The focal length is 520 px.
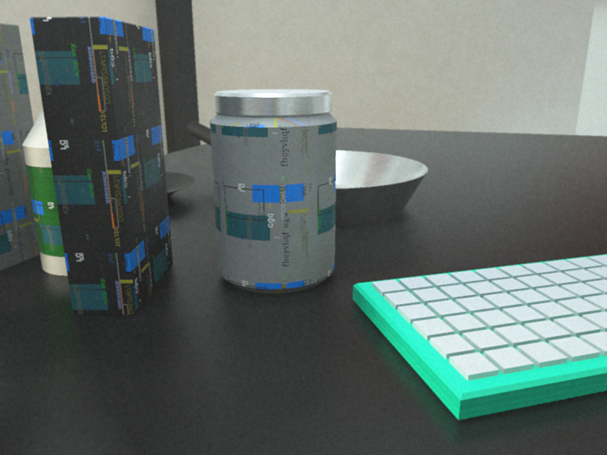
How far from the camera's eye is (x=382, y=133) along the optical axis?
4.187 feet

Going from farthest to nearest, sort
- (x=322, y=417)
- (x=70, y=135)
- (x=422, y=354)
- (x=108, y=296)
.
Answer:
(x=108, y=296)
(x=70, y=135)
(x=422, y=354)
(x=322, y=417)

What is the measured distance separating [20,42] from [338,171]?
1.311 feet

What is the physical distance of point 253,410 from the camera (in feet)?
0.78

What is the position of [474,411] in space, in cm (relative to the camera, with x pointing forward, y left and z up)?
(22.8, -7.5, -8.1)

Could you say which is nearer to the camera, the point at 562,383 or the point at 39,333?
the point at 562,383

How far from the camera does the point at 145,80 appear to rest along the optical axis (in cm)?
34.3

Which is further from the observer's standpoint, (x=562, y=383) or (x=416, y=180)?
(x=416, y=180)

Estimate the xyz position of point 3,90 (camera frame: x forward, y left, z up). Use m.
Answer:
(0.389, 0.226, 0.103)

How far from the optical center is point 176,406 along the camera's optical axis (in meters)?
0.24

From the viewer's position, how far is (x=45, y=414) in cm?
23.4

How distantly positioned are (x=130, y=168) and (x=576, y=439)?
27.3cm

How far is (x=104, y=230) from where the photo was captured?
31.2cm

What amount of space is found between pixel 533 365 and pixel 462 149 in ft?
2.72

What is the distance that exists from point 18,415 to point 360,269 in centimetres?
24.8

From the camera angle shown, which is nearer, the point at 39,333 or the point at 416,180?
the point at 39,333

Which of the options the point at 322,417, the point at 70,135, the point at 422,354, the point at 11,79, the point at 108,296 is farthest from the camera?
the point at 11,79

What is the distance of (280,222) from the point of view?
33.9cm

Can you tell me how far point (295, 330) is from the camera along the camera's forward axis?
30.9 centimetres

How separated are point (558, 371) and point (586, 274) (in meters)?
0.13

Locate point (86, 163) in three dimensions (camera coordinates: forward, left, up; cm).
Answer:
(30.0, 12.6, 3.7)

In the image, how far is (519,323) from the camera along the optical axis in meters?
0.28

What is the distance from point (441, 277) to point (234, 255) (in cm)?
14.0
